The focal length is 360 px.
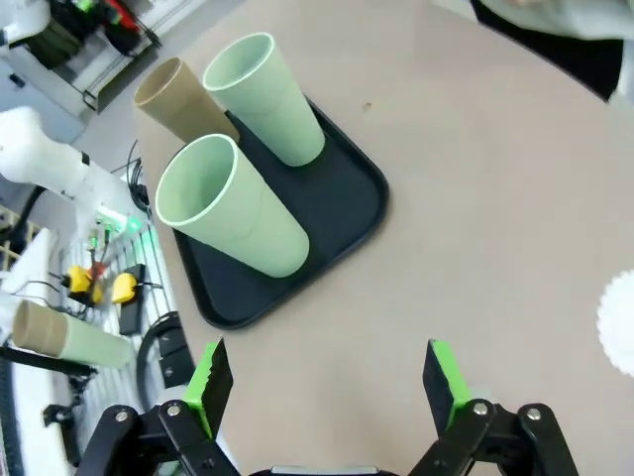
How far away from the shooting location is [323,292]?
0.370 m

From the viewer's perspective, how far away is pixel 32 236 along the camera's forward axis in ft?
8.362

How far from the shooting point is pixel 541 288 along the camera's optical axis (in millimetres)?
285

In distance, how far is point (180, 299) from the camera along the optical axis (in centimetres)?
44.2

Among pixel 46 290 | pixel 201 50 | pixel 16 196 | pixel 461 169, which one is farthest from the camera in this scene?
pixel 16 196

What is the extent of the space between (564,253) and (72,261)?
1.099 metres

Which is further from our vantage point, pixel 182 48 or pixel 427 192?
pixel 182 48

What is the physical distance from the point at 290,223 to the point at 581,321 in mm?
295

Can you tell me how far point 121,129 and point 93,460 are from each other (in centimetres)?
316.5

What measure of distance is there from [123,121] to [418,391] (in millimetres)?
3196

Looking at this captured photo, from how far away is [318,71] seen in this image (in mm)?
514

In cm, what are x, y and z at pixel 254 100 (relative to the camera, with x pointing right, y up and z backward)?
(-6.6, 15.0, -33.1)

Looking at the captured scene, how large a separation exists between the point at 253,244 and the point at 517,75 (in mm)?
389

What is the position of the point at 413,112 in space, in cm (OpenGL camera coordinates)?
(11.6, 17.3, -41.4)

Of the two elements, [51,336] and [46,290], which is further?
[46,290]

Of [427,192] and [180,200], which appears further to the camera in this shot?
[427,192]

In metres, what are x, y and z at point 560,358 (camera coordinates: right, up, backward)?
(0.211, -0.094, -0.255)

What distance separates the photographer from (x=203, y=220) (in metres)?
0.257

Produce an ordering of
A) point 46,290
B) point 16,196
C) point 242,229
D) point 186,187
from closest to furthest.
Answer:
point 242,229, point 186,187, point 46,290, point 16,196

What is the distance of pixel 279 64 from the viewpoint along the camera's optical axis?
1.056 feet

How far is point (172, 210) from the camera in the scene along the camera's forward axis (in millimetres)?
293

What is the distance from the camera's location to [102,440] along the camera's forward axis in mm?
76

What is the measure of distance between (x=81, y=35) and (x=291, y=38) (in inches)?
133.72
